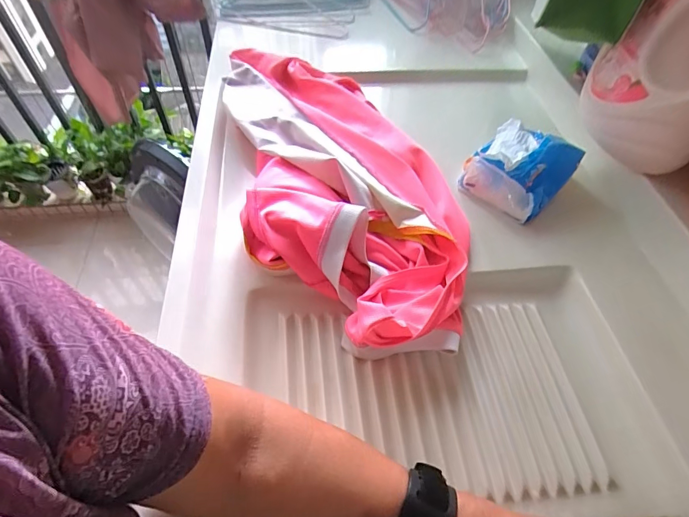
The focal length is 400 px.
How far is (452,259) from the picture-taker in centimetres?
41.7

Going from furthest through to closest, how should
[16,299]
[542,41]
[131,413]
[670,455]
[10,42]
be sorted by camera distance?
[10,42] > [542,41] > [670,455] > [131,413] > [16,299]

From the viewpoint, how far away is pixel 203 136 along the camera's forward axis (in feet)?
2.702

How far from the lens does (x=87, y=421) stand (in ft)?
0.553

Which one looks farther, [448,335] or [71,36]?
[71,36]

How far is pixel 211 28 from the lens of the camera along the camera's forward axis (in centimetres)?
99.2

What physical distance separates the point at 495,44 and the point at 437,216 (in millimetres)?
477

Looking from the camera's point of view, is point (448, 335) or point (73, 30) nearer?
point (448, 335)

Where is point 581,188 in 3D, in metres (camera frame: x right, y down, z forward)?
(0.298, -0.089, 0.500)

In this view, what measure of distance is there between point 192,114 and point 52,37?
46.8cm

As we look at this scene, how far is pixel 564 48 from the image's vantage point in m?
0.703

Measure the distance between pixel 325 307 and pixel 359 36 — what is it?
68.1 cm

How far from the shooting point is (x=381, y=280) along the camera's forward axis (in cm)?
39.8

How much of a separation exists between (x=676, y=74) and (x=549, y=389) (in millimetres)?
357

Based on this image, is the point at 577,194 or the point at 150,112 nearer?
the point at 577,194

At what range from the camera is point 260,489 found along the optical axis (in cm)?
25.8

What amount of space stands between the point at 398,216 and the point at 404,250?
0.039 meters

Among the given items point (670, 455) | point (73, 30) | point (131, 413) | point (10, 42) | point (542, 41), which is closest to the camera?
point (131, 413)

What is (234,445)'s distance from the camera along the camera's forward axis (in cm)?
25.1

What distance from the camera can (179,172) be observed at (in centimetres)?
89.4

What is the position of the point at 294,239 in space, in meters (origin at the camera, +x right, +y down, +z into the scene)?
(-0.049, -0.018, 0.389)

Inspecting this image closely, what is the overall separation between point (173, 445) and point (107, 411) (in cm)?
4.5

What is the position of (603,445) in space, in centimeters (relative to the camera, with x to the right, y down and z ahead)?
(24.4, 17.6, 37.3)
